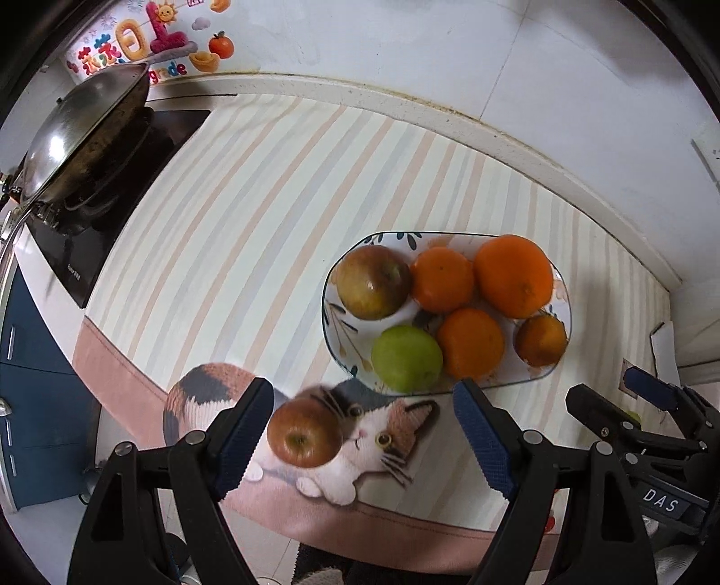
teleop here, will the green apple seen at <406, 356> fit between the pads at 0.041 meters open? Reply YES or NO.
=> NO.
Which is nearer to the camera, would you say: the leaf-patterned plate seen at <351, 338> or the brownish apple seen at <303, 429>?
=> The brownish apple.
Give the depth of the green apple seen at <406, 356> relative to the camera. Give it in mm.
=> 205 millimeters.
